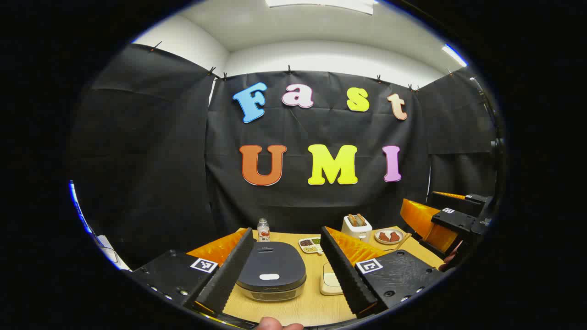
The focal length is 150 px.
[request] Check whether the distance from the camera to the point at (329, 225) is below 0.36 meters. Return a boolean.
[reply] false
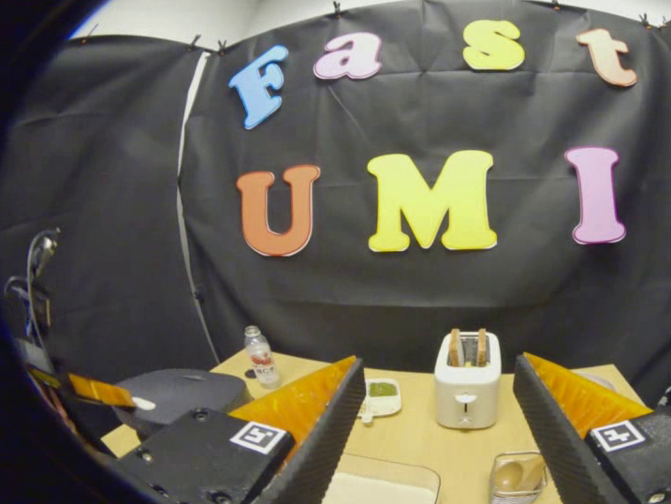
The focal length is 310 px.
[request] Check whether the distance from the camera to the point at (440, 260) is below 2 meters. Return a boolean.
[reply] true
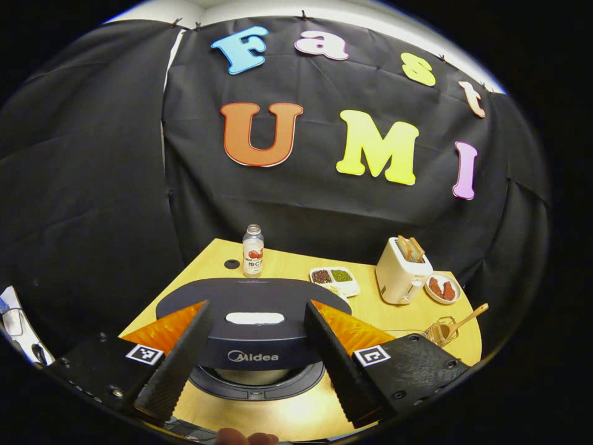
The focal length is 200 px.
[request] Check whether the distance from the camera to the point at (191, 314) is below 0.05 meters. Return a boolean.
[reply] false
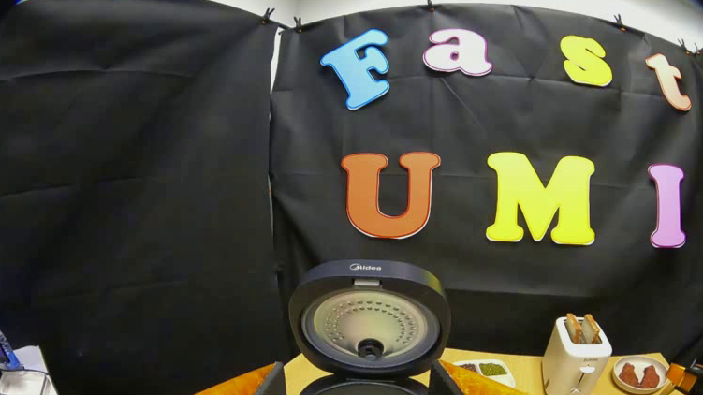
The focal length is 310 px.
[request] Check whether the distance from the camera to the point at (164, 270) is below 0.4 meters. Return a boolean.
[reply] false
